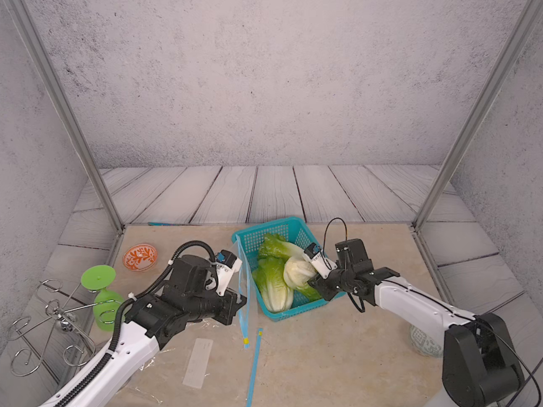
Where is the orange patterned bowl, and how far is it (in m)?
(138, 257), 1.100 m
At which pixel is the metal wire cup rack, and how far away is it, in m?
(61, 312), 0.647 m
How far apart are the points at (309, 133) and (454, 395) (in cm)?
78.7
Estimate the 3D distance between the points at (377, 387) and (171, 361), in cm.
56.6
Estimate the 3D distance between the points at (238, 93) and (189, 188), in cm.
38.7
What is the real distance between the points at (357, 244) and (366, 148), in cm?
46.8
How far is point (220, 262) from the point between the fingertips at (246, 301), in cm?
13.6
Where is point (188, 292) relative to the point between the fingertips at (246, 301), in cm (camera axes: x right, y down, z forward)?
-10.2, -4.4, -16.8
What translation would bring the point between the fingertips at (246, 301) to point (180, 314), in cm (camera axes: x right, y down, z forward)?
-11.0, -1.1, -19.8
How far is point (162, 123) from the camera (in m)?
0.969
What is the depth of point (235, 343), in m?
0.924
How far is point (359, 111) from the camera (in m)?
0.940
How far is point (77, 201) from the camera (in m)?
1.003
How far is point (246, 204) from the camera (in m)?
1.201
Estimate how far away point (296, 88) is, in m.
0.892
